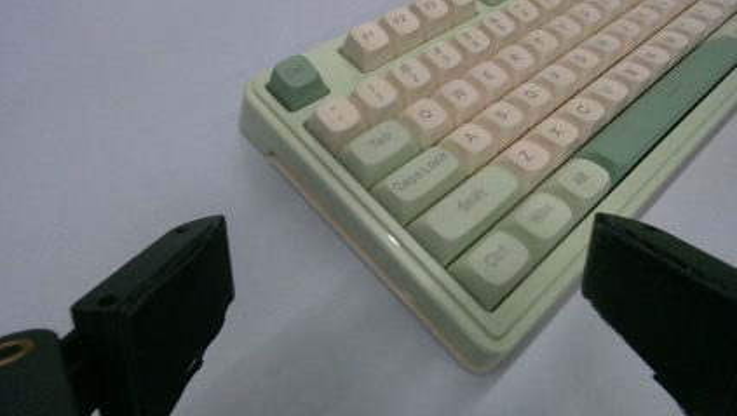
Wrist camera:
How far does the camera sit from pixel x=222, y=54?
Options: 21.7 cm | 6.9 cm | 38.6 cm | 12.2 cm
21.7 cm
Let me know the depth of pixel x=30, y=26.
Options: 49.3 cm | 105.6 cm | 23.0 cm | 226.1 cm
23.0 cm
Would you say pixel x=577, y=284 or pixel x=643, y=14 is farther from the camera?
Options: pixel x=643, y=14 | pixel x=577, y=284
pixel x=643, y=14
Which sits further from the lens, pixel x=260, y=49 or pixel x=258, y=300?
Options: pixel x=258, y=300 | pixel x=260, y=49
pixel x=260, y=49
